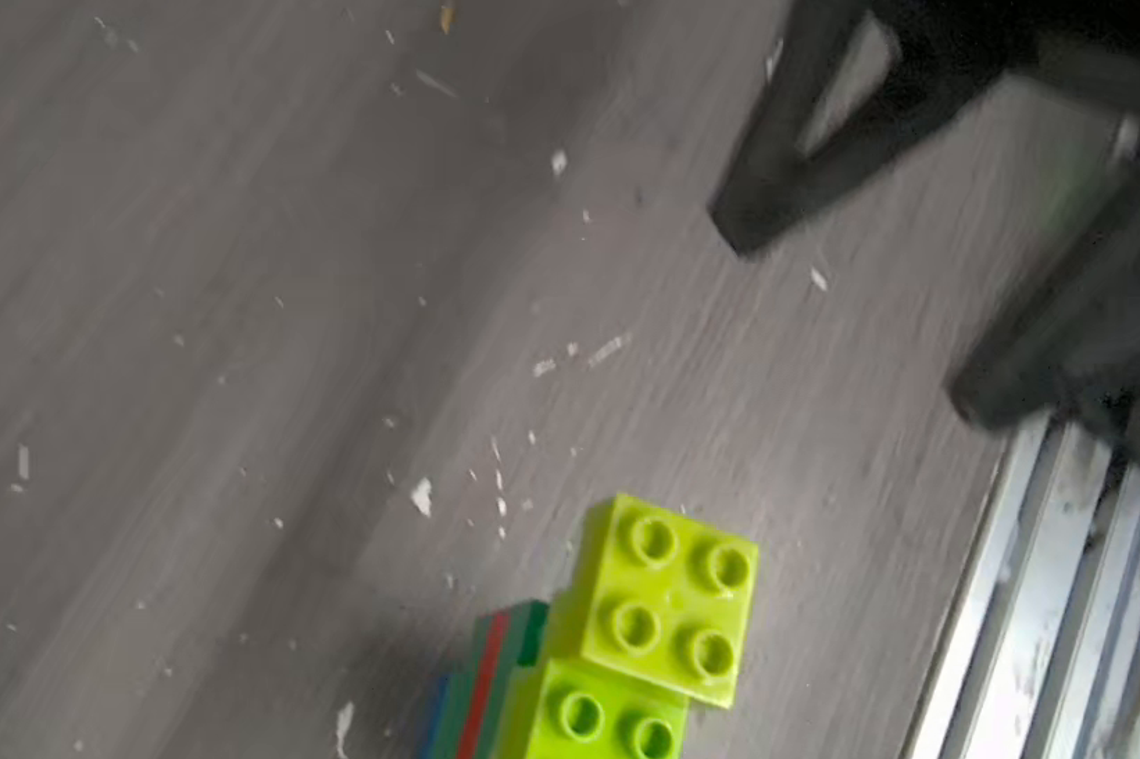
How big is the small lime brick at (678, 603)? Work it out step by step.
Real span ≈ 3.4 cm
Edges: (576, 571), (747, 626)
Apparent span = √((747 − 576)² + (626 − 571)²) = 180 px
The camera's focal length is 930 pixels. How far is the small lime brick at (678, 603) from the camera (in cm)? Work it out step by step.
Depth = focal length × real span / apparent span = 930 × 3.4 / 180 = 17.6 cm
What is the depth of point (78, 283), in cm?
31.5
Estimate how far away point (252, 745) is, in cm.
28.9
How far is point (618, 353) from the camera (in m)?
0.347
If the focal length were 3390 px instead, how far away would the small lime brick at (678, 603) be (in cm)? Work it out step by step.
Depth = focal length × real span / apparent span = 3390 × 3.4 / 180 = 64.0 cm
